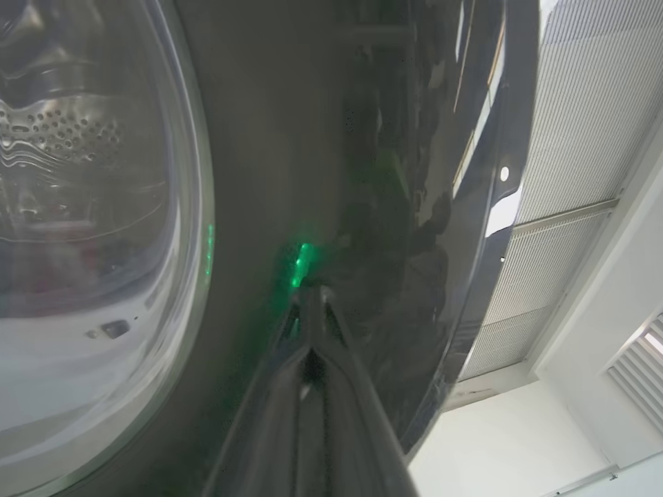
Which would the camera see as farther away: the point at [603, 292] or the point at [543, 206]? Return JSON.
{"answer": "point at [603, 292]"}
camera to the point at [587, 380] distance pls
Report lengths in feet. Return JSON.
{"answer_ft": 8.8}
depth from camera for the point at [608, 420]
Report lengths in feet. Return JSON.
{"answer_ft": 8.5}
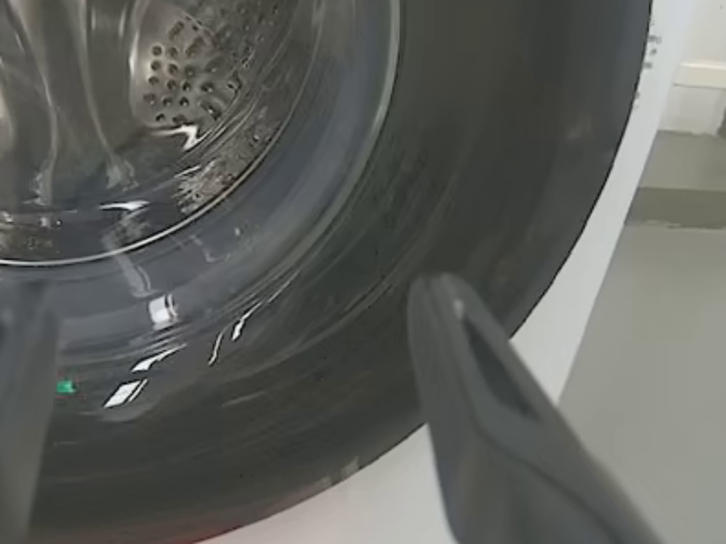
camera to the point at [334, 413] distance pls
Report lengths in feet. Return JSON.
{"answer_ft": 1.5}
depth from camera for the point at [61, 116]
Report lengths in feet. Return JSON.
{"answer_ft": 1.4}
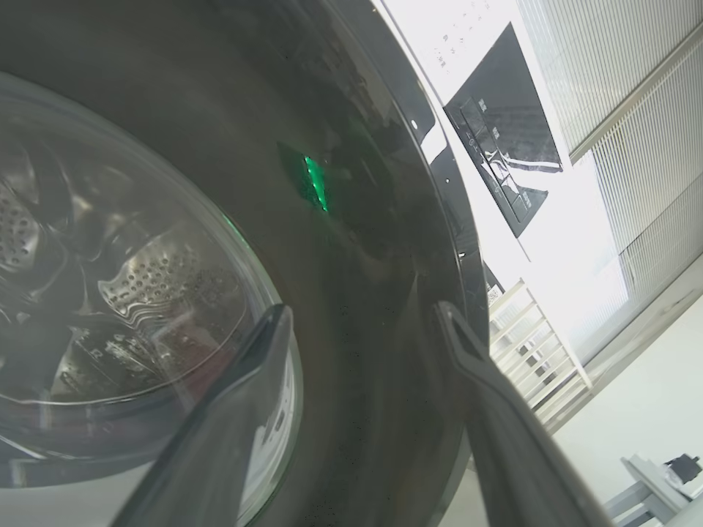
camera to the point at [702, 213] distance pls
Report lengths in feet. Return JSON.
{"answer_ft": 8.1}
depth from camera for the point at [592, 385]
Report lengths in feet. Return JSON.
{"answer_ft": 8.8}
